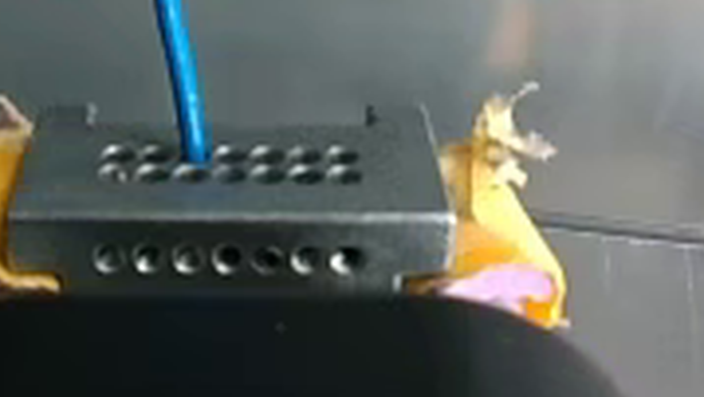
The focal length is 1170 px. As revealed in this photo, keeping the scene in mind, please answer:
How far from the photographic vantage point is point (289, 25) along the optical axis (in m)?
0.237

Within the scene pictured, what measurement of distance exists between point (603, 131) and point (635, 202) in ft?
0.051

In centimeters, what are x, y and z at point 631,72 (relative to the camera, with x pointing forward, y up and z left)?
(23.2, 2.4, -5.3)

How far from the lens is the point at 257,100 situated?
0.242 m

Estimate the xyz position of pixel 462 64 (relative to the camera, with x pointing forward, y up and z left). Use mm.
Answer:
(235, 26, -22)

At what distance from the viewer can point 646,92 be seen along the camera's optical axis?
0.233 m

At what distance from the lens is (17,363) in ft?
0.278

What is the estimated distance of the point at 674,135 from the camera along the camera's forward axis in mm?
235

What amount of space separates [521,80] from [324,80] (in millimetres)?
39

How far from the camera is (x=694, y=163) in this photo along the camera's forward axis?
23.6cm

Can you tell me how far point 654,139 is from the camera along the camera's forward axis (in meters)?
0.236

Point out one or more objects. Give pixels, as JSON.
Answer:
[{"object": "connector", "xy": [222, 190]}]

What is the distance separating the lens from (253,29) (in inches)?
9.35
